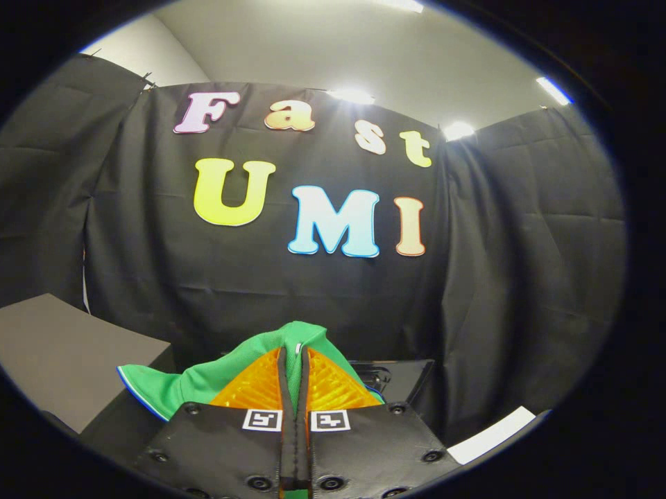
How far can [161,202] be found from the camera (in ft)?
2.19

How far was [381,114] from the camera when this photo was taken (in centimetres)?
100.4

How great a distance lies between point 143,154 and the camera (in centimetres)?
60.6

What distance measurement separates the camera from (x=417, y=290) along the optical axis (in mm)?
996

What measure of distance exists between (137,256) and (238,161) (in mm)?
592

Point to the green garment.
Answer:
[210,378]

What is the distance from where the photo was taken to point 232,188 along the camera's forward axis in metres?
0.78

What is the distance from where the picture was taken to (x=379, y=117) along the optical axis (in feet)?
3.27

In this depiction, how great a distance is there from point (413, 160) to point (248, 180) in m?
0.81

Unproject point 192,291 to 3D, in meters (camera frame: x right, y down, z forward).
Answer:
(-0.513, 0.176, 0.709)

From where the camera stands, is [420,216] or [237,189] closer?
[237,189]

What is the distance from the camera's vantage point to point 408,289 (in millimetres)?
973

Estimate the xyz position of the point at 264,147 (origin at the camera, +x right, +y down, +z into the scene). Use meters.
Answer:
(-0.263, -0.485, 0.819)

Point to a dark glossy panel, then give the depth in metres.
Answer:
(396,380), 0.301 metres

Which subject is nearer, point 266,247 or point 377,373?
point 377,373

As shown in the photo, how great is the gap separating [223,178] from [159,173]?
0.914ft

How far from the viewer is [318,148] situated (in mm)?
873

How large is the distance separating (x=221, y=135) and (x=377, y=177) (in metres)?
0.70
